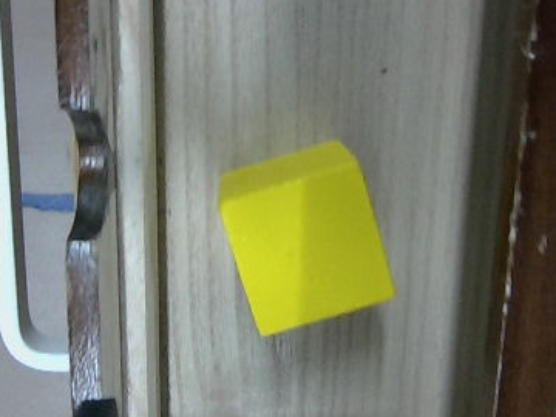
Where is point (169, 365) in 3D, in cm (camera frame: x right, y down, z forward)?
(-4.5, 6.4, 30.1)

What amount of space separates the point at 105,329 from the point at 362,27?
0.145 metres

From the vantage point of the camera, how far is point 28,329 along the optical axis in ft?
0.874

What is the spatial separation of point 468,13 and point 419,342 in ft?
0.450

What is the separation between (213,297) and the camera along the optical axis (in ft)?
0.965

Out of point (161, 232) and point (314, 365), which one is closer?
point (161, 232)

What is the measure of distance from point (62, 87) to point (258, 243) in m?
0.081

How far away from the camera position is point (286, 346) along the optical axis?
0.993ft

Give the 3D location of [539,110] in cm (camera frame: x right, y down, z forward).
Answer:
(7.2, -2.7, 19.5)

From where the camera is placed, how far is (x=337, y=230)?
239mm

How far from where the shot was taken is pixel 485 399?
223mm

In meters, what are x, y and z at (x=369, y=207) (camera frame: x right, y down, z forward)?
(0.030, 0.000, 0.238)

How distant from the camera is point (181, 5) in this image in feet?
0.864

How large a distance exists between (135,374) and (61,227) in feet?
0.564

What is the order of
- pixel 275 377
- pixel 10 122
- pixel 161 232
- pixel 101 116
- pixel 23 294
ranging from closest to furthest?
pixel 101 116, pixel 10 122, pixel 23 294, pixel 161 232, pixel 275 377

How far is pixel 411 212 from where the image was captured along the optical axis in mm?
292

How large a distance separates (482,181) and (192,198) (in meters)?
0.117

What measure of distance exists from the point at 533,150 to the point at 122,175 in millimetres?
129

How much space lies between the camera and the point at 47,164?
397mm

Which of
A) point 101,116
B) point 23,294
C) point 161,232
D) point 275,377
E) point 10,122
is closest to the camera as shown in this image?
point 101,116

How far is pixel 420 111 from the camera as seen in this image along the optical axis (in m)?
0.281

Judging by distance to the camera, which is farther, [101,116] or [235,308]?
[235,308]

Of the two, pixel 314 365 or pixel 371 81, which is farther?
pixel 314 365
